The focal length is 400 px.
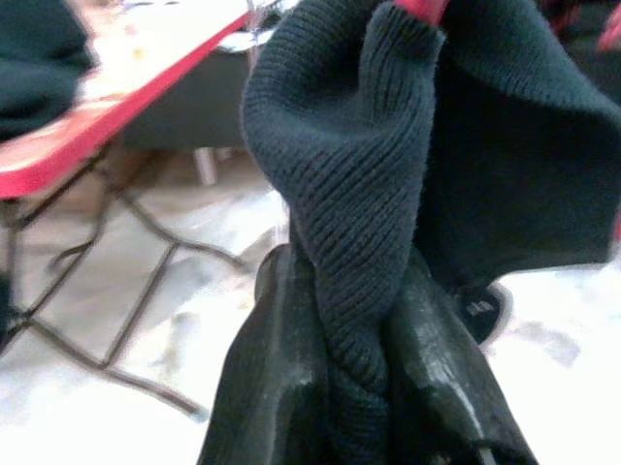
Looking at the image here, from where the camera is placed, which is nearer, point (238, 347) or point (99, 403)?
point (238, 347)

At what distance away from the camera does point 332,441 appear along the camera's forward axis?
0.062m

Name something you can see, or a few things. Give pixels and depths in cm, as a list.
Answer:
- cloth (400, 63): 5.8 cm

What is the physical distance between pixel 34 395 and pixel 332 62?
3.646ft

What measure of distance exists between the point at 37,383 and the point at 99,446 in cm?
25.1

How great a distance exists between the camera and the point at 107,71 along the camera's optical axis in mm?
599

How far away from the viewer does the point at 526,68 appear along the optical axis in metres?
0.070

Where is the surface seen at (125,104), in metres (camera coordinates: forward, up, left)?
(0.501, 0.167, 0.242)

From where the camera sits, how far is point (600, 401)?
0.822 metres

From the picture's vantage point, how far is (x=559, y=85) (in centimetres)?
7.1

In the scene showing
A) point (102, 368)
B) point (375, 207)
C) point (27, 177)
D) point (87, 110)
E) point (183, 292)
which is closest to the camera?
point (375, 207)

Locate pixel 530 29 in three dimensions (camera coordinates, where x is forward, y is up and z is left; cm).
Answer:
(7.0, 3.7, -3.9)

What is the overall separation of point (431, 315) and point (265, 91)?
48 mm

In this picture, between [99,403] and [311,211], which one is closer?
[311,211]

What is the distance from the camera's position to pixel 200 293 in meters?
1.085

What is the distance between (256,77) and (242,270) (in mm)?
1088

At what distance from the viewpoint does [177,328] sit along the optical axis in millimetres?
1001

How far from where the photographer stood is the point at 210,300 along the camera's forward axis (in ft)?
3.484
